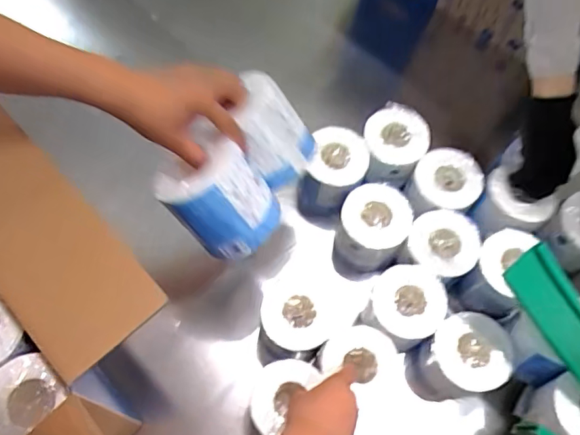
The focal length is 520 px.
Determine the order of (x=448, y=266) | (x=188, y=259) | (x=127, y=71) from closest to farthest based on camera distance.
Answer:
(x=127, y=71) → (x=448, y=266) → (x=188, y=259)

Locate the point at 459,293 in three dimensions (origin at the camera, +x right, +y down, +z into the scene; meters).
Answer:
(0.245, 0.109, 0.745)

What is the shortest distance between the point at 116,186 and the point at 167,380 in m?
0.324

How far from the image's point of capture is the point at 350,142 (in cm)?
76.6

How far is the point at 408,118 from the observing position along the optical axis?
77.8 cm

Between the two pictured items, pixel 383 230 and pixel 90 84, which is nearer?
pixel 90 84

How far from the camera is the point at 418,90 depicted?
0.997 meters

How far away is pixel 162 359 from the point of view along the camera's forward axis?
747 mm

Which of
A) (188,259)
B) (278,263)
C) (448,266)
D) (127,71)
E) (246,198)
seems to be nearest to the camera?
(127,71)

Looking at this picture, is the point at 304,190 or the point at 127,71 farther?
the point at 304,190

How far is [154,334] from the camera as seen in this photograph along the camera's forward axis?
29.76 inches

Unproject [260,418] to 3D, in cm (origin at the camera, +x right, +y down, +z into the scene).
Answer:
(-3.5, 24.0, 61.5)

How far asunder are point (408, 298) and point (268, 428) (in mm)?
240

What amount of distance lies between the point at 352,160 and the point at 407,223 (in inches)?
4.78

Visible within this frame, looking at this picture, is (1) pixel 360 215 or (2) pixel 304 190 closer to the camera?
(1) pixel 360 215

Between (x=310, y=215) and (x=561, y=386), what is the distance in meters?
0.419

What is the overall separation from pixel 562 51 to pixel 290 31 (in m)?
0.638

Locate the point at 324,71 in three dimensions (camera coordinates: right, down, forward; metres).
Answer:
(0.078, -0.330, 1.170)

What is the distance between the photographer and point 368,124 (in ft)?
2.596

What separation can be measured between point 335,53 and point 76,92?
0.706 metres

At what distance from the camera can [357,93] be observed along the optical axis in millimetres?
1122

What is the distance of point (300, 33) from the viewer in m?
1.133

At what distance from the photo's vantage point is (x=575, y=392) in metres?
0.606
